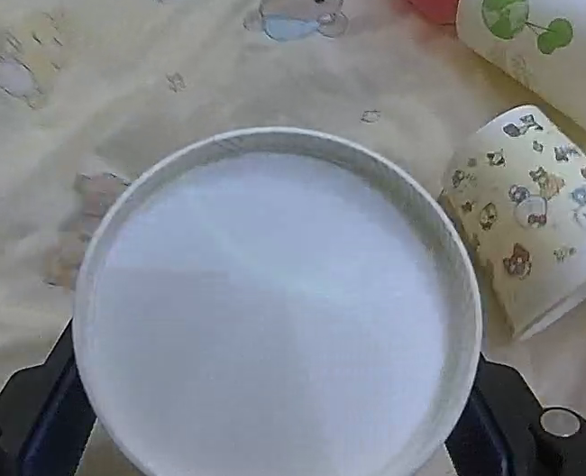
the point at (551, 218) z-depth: 172 mm
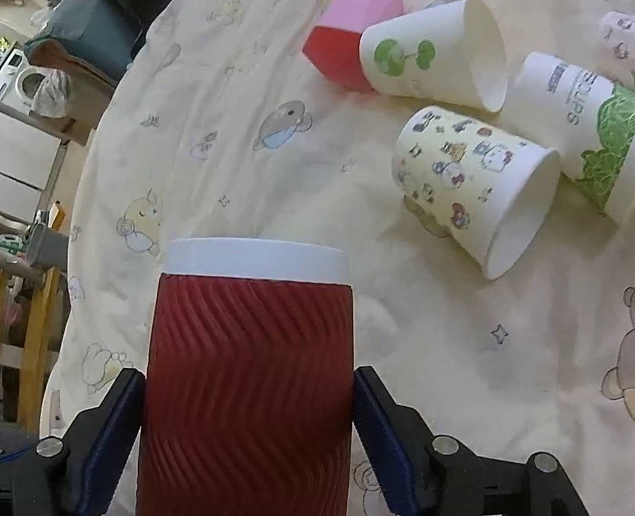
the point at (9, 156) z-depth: 1756 mm
